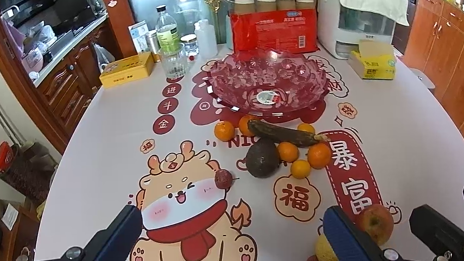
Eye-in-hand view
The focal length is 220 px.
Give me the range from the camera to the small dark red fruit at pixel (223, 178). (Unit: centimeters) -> Close to 35cm.
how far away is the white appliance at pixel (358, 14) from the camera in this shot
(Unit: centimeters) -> About 47cm from the camera.
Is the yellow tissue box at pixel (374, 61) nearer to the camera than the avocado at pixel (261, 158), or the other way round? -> the avocado
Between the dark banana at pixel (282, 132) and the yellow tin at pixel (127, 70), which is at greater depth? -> The yellow tin is farther.
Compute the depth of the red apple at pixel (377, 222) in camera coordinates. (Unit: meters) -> I'd estimate 0.24m.
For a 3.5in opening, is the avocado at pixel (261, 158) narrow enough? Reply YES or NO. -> YES
